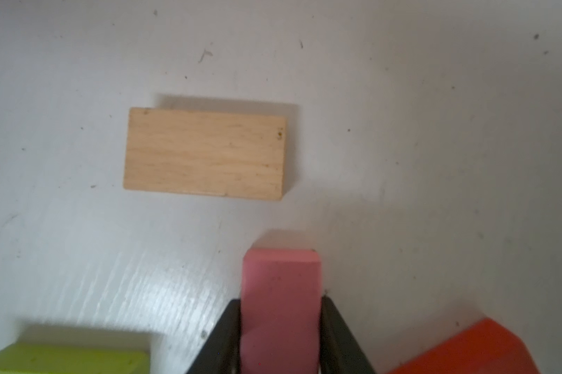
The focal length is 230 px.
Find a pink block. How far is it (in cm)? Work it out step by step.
Pixel: (280, 273)
Edge pixels: (241, 320), (319, 322)
Size in the image = sqrt((319 - 241)^2 + (322 - 320)^2) = 78 px
Physical size ≈ 2.8 cm
Distance = focal length * physical size / size in the image = 230 * 2.8 / 78 = 8.3 cm
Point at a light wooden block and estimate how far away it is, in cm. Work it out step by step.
Pixel: (194, 152)
Edge pixels: (126, 148), (284, 158)
Size in the image = sqrt((284 - 126)^2 + (158 - 148)^2) = 158 px
Physical size ≈ 6.0 cm
Distance = focal length * physical size / size in the image = 230 * 6.0 / 158 = 8.7 cm
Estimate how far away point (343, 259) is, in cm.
10.3
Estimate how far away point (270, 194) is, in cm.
8.9
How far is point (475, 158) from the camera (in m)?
0.102
